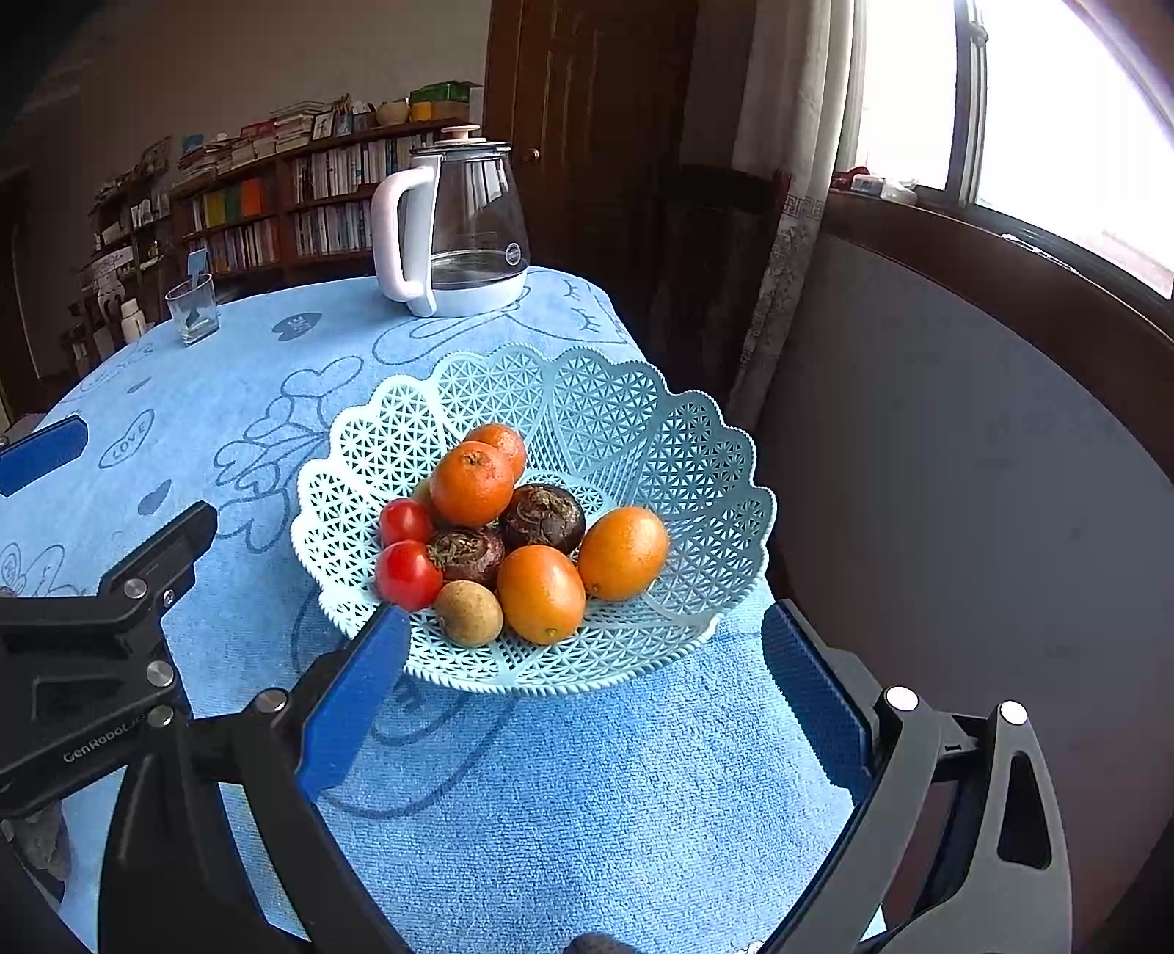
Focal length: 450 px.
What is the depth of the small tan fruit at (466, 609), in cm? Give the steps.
Physical size ≈ 2.6 cm
Opposite edges: (455, 581), (482, 645)
Size in the image = √((482 − 455)² + (645 − 581)²) = 69 px
Depth = focal length × physical size ÷ size in the image = 450 × 2.6 ÷ 69 = 17.0 cm
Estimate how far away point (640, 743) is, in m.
0.15
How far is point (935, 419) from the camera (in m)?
0.52
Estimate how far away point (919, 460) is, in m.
0.55
